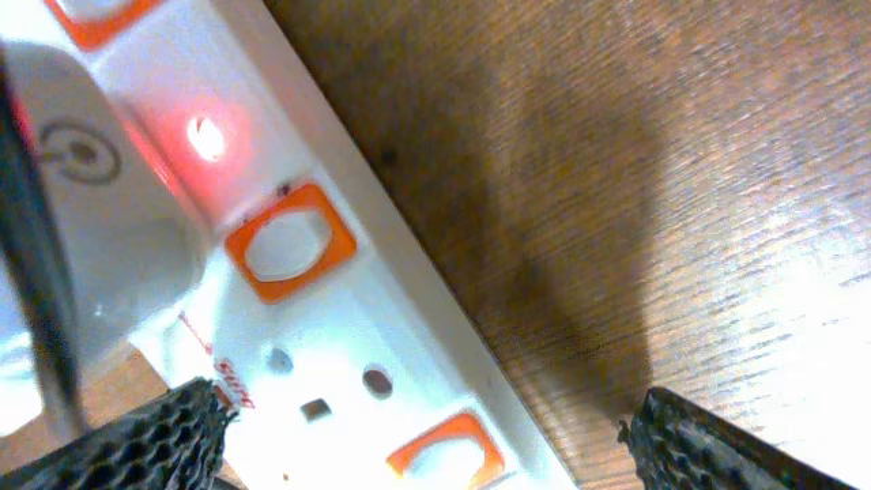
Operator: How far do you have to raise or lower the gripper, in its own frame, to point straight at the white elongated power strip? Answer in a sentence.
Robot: On the wrist cam picture, the white elongated power strip is away from where the fingers aim, vertically, by 14 mm up.
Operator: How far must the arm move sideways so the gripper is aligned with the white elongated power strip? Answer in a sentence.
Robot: The TCP must translate sideways to align with the white elongated power strip, by 15 mm left.
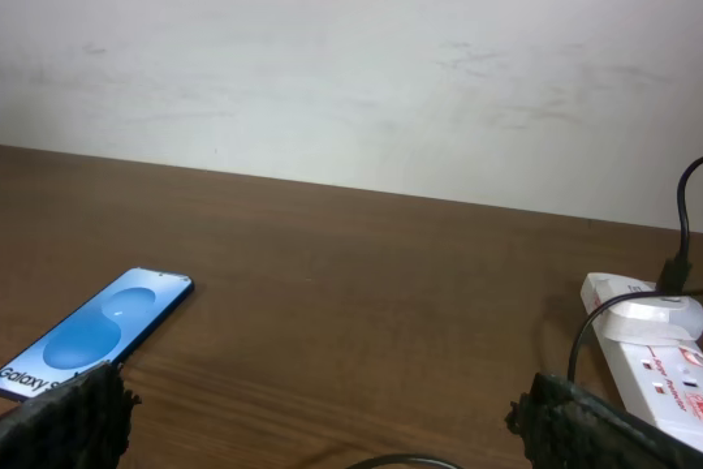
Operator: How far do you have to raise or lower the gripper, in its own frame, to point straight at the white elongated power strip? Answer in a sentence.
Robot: On the wrist cam picture, the white elongated power strip is away from where the fingers aim, vertically, by 142 mm down.
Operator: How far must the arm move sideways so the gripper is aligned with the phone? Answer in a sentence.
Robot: The TCP must translate sideways to align with the phone, by 187 mm left.
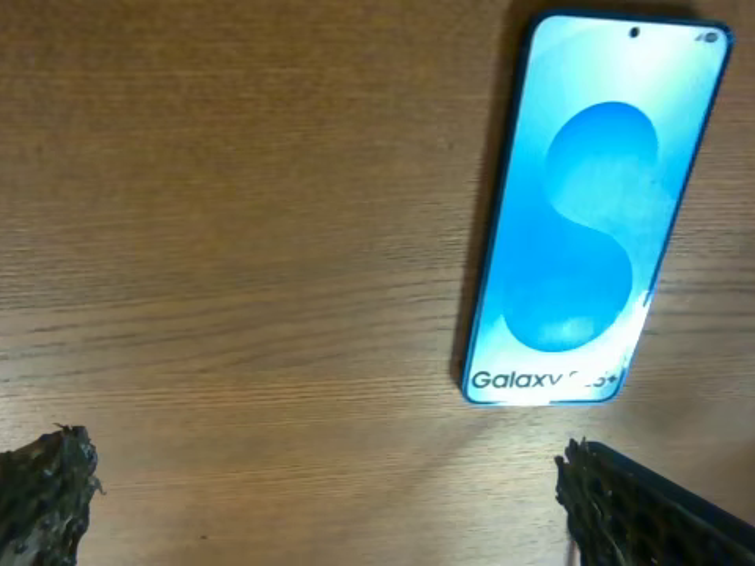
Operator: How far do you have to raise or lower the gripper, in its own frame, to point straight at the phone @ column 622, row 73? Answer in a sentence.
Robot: On the wrist cam picture, the phone is away from where the fingers aim, vertically, by 60 mm up.
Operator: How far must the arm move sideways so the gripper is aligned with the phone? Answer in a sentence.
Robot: The TCP must translate sideways to align with the phone, by 101 mm right.
